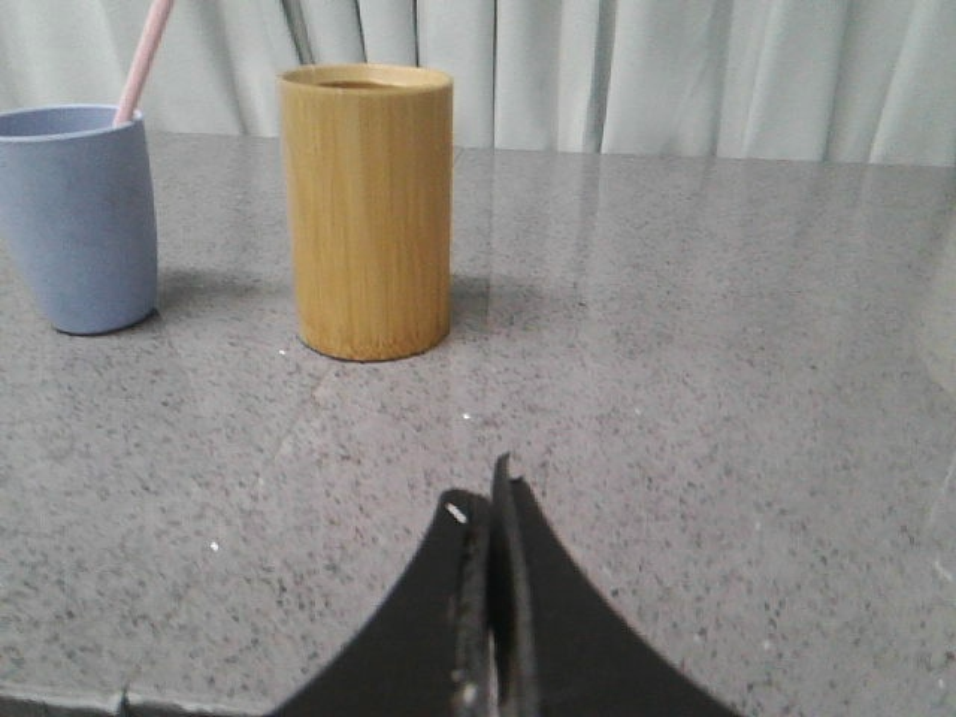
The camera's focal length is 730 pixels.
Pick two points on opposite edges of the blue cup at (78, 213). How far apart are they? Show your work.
Real size ≈ 12.1 cm
Endpoints: (78, 105), (78, 333)
Size in pixels = 333 - 105 = 228 px
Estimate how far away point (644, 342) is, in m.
0.388
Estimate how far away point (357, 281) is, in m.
0.344
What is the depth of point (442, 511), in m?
0.104
